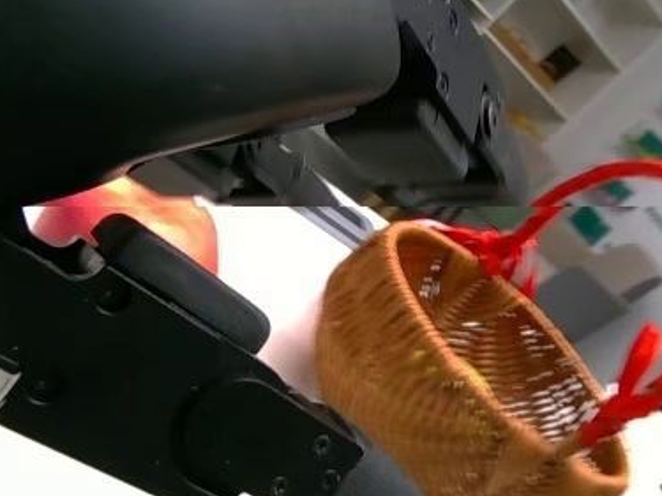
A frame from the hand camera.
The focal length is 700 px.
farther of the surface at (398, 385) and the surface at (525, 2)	the surface at (525, 2)
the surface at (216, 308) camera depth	10.2 centimeters
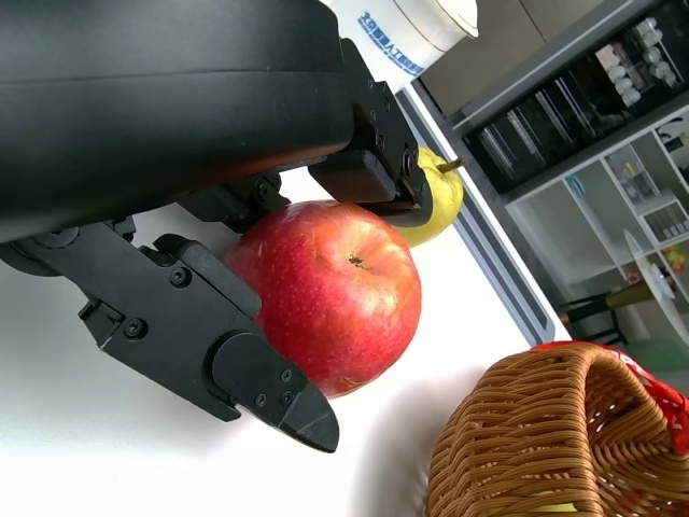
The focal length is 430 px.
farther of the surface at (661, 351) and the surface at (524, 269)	the surface at (661, 351)
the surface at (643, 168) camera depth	313.6 centimeters
